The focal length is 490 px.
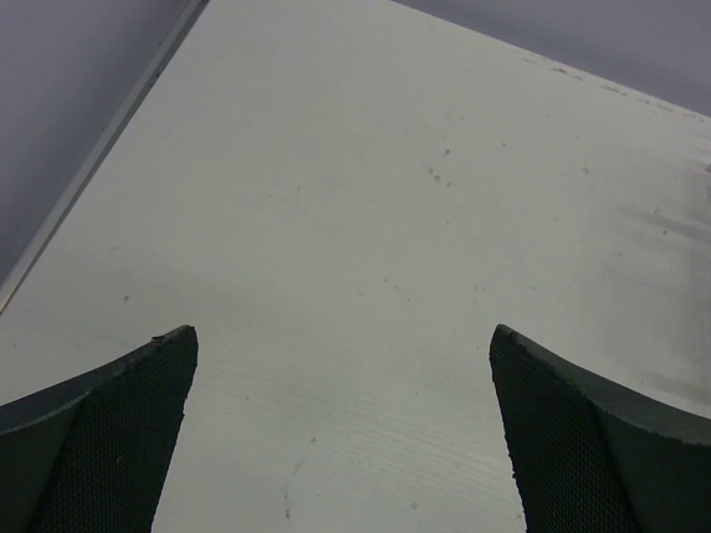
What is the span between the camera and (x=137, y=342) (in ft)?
1.266

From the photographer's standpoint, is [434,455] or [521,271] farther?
[521,271]

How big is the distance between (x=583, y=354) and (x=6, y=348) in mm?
485

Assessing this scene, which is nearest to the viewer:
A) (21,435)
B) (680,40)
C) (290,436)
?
(21,435)

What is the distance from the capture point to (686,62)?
593 mm

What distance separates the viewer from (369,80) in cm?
54.7

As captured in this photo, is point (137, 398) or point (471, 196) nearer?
point (137, 398)

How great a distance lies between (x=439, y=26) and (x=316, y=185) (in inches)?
11.47

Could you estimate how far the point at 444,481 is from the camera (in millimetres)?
375

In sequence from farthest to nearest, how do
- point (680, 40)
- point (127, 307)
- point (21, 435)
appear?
point (680, 40) > point (127, 307) > point (21, 435)

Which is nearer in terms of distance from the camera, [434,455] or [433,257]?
[434,455]

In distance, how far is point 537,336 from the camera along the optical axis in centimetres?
44.3

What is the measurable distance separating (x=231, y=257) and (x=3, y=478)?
0.366m

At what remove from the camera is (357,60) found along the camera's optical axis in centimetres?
55.7

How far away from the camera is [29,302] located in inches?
15.24

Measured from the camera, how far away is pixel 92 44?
0.463m

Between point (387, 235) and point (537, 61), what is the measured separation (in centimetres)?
33.5

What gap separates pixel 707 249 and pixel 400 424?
0.403 m

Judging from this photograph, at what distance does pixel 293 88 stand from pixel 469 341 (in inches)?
12.62

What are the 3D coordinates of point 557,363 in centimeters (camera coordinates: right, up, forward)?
(4.6, -2.2, 11.0)

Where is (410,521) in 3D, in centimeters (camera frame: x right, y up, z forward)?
(4.2, -19.3, 35.9)

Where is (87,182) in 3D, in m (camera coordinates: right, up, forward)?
(-0.242, 0.076, 0.442)

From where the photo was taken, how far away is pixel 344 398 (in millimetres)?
392
